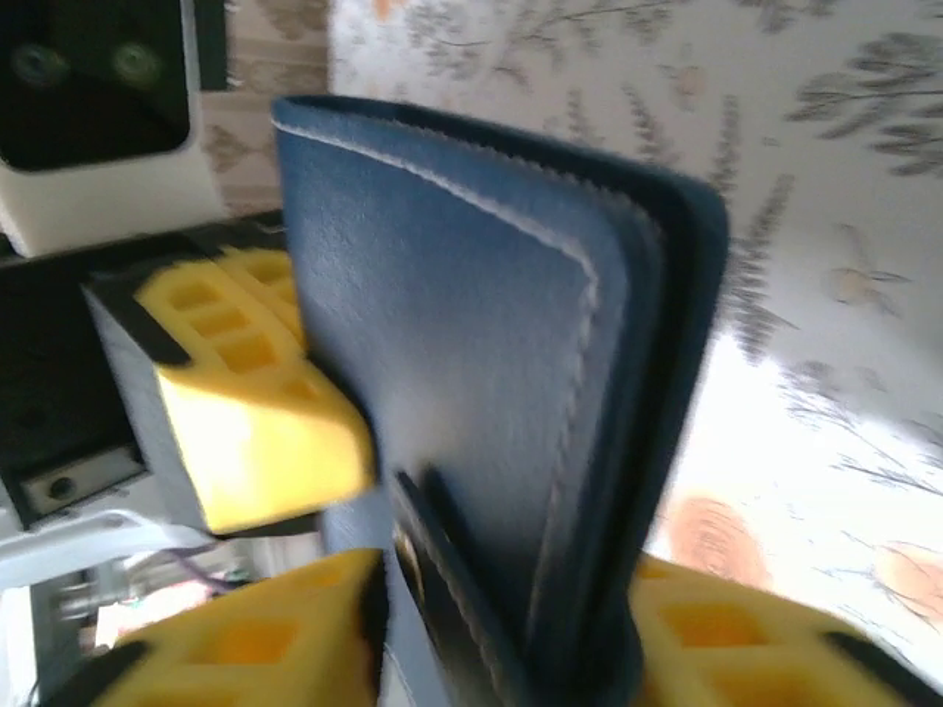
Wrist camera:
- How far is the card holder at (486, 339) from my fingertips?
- 2.0 in
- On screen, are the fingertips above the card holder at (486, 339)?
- no
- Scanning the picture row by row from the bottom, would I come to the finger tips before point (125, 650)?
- no
